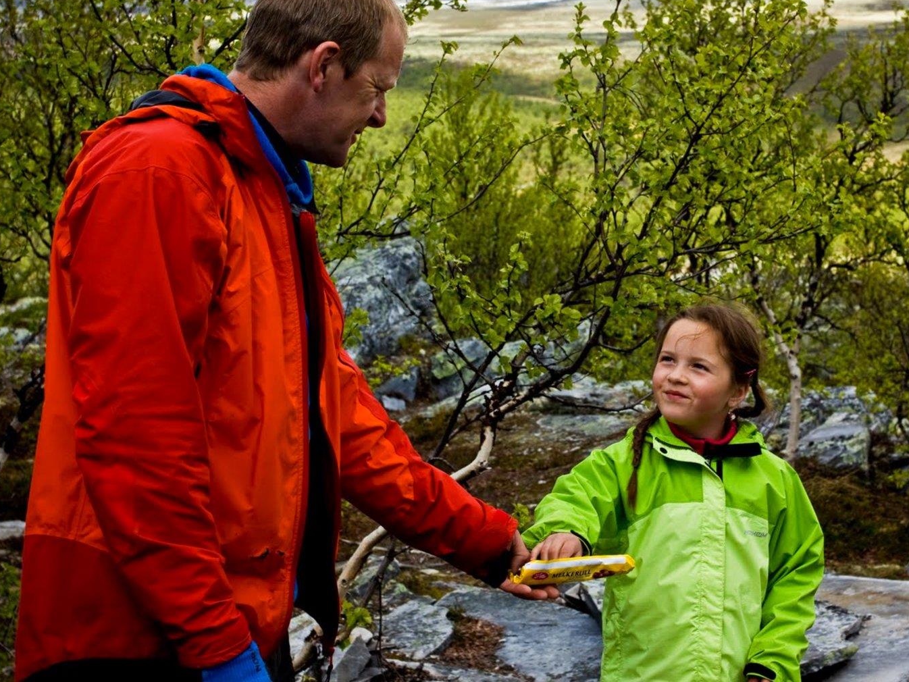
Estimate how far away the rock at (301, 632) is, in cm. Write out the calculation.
Edges: (313, 618), (291, 653)
Physical size ≈ 27.0 cm
Size in pixels = √((313 - 291)² + (653 - 618)²) = 41 px
Focal length ≈ 1050 px
Distance = focal length × physical size / size in pixels = 1050 × 27.0 / 41 = 691.5 cm
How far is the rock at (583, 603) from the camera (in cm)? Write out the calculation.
Edges: (597, 580), (597, 624)
Physical size ≈ 28.9 cm
Size in pixels = 624 - 580 = 44 px
Distance = focal length × physical size / size in pixels = 1050 × 28.9 / 44 = 689.7 cm
